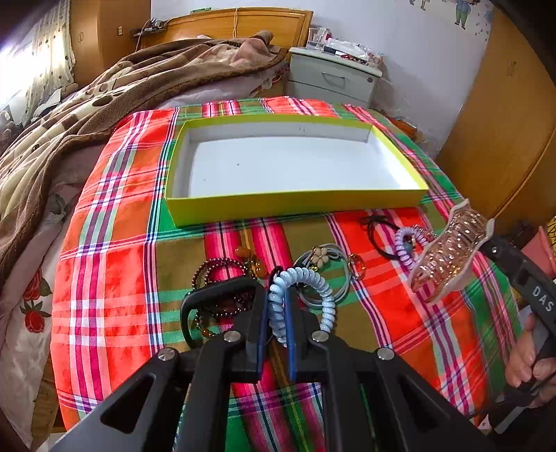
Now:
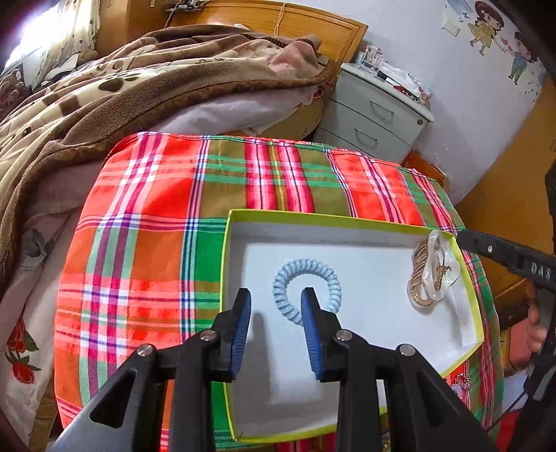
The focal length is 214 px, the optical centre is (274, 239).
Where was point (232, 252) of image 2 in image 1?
[190, 146]
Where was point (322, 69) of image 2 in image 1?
[274, 57]
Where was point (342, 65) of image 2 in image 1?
[291, 49]
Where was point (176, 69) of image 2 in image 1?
[153, 77]
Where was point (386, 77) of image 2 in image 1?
[335, 51]
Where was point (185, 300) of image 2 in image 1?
[161, 169]
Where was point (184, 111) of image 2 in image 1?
[163, 104]
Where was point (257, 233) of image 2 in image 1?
[204, 135]
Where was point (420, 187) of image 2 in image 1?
[351, 112]
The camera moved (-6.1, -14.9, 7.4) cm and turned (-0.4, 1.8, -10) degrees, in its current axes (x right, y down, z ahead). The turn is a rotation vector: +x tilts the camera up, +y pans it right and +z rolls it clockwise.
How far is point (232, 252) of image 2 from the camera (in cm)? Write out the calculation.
Match in image 1: (190, 146)
Lens distortion: too large to triangulate
Depth ≈ 16.2 cm
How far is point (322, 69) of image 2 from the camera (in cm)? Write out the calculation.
Match in image 1: (274, 57)
Lens distortion: too large to triangulate
Depth ≈ 58.1 cm
